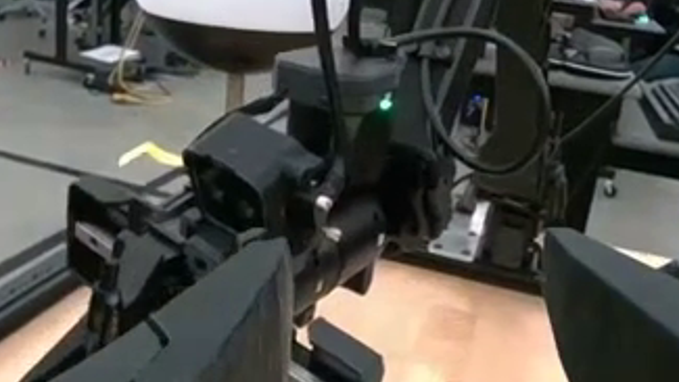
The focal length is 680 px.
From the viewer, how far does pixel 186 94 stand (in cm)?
467.7

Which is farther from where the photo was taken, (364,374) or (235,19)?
(235,19)

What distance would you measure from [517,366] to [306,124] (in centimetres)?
35.5

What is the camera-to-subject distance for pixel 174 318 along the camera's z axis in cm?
7.6

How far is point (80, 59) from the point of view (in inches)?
186.46

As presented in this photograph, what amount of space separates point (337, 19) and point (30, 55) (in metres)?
4.944

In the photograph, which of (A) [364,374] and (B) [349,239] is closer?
(A) [364,374]

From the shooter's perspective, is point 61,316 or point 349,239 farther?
point 61,316

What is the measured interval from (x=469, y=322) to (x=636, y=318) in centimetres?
59.4

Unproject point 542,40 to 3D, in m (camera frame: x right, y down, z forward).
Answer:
(0.174, -0.130, 0.570)

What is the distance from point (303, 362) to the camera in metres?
0.297

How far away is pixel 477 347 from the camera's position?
0.614m

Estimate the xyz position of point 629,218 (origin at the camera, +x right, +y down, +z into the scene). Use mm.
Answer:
(1415, 129, 3284)

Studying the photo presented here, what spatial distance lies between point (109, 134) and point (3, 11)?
330.9cm

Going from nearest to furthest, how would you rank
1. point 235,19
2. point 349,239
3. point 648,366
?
1. point 648,366
2. point 349,239
3. point 235,19

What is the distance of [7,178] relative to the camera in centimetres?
301.8

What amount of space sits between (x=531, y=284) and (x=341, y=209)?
16.91 inches

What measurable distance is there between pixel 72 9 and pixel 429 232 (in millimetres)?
5295

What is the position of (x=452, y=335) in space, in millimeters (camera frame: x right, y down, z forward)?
(104, 131, 631)

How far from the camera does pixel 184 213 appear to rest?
0.329 meters

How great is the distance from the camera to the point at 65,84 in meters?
4.540

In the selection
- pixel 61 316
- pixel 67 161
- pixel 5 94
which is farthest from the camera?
pixel 5 94

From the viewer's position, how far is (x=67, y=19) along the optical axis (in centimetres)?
508.6
